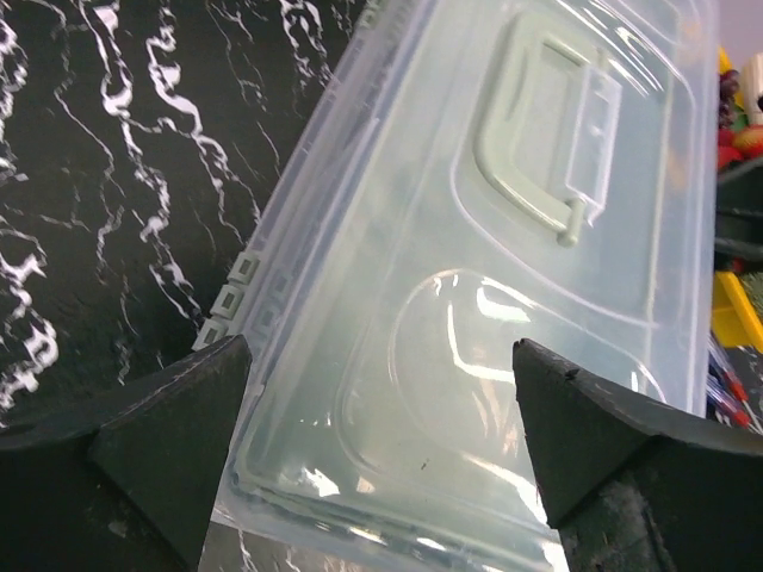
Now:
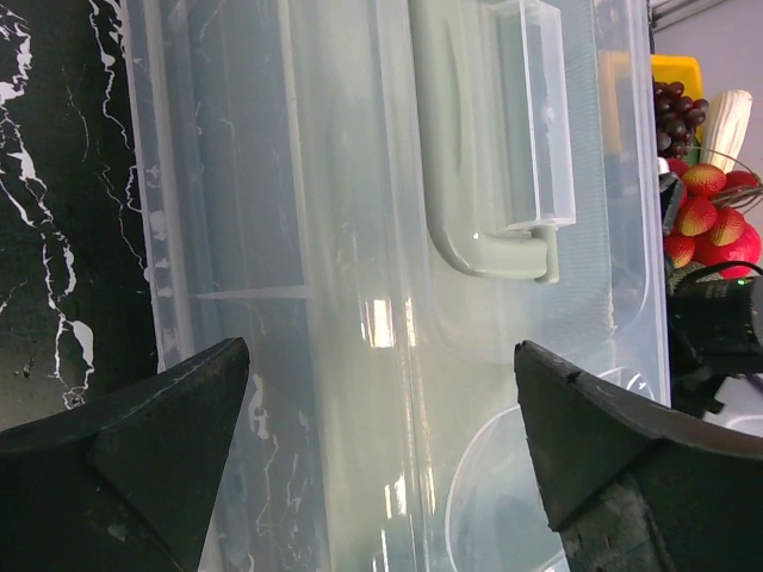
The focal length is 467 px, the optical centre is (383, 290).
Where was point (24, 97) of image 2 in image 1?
[168, 224]
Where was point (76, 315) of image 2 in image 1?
hidden
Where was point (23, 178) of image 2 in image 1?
[176, 283]
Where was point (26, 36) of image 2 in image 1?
[164, 182]
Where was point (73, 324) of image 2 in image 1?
hidden
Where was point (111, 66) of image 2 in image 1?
[220, 186]
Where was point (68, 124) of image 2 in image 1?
[199, 236]
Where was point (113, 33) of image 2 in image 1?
[217, 163]
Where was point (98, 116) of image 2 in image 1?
[217, 225]
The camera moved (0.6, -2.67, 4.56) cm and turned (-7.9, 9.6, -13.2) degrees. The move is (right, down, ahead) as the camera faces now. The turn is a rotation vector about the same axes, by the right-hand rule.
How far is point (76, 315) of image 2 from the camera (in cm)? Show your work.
Same point in image 1: hidden, so can't triangulate
Depth by eye ≈ 26.3 cm
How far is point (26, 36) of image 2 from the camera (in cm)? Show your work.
Same point in image 1: (164, 182)
Lens distortion: small
With the camera's turn undone = (164, 182) rotated by (7.9, -9.6, 13.2) degrees = (89, 32)
Parallax in x = 89 − 26 = 63 px
Pixels from centre = 89 − 383 = -294 px
Depth = (focal length × move right − pixels from centre × move ahead) / parallax = (467 × 0.6 − (-294) × 4.56) / 63 = (280.2 − (-1340.64)) / 63 = 1620.84 / 63 = 25.7 cm
